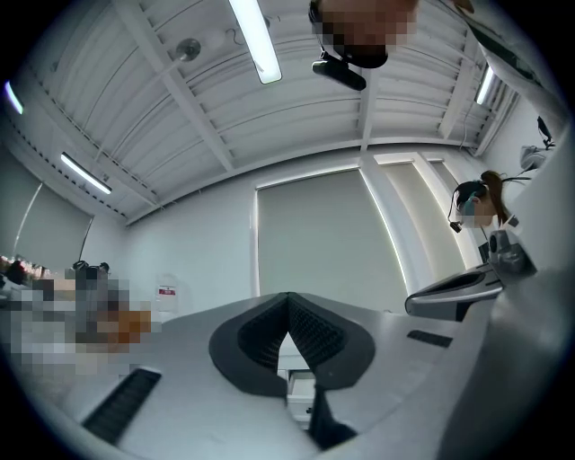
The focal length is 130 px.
<question>Depth reading at the point at [281, 257]? Answer in a sentence.</question>
<answer>I'd estimate 1.46 meters.</answer>
<question>Which object has the greater depth, the point at [408, 261] or the point at [181, 303]? Tell me briefly.</question>
<answer>the point at [181, 303]</answer>
<question>Which of the point at [298, 278] and the point at [337, 197] is at the front, depth-wise? Answer in a sentence.</question>
<answer>Pretty sure it's the point at [298, 278].</answer>
<question>Depth reading at the point at [281, 246]? Answer in a sentence.</question>
<answer>The depth is 1.52 meters.</answer>
<question>Could you work out the distance between the point at [181, 303] and the point at [281, 257]? Tell me briefly.</question>
<answer>Straight line: 1.39 meters.</answer>
